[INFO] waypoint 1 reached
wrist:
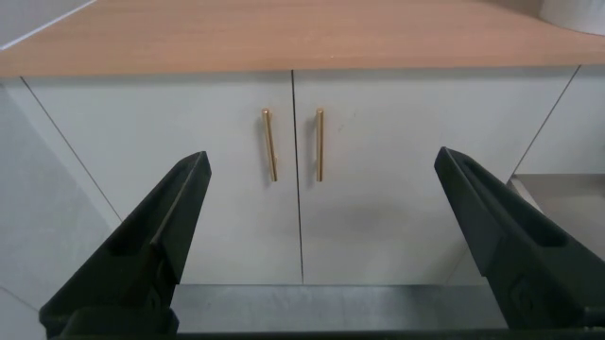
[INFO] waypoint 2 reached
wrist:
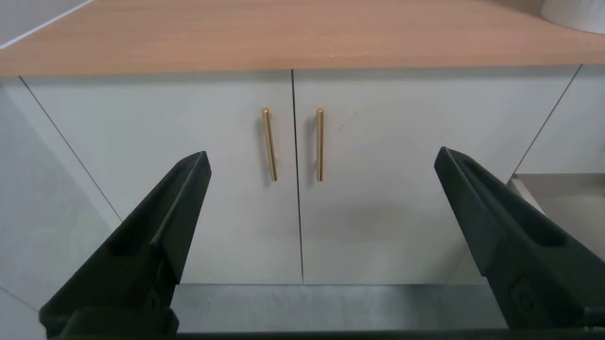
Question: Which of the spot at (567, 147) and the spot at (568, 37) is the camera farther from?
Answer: spot at (567, 147)

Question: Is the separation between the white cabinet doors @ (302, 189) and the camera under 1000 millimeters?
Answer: yep

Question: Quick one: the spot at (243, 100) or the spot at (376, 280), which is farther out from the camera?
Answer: spot at (376, 280)

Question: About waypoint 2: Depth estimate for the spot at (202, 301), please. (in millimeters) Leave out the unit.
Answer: 856

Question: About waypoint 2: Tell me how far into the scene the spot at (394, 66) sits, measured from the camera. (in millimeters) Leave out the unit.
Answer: 365

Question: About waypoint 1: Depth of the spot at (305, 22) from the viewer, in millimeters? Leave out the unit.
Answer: 418

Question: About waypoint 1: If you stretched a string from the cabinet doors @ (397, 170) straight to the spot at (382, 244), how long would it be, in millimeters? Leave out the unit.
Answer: 213

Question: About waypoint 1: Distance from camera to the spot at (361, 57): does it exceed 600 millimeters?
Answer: nope

